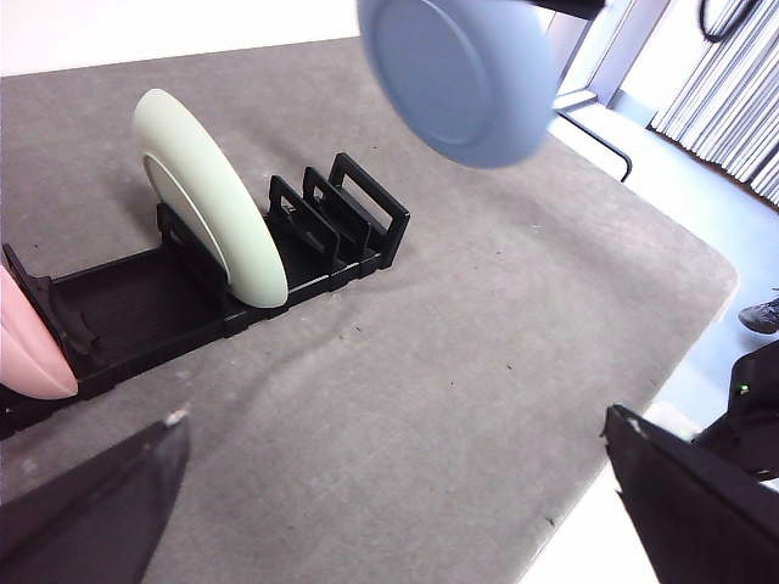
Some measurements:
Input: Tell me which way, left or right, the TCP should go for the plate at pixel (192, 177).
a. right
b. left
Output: b. left
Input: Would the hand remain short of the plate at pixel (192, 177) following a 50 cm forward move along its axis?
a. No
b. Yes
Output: a. No
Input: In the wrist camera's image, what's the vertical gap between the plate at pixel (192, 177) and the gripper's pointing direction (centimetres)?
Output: 1.2 cm up
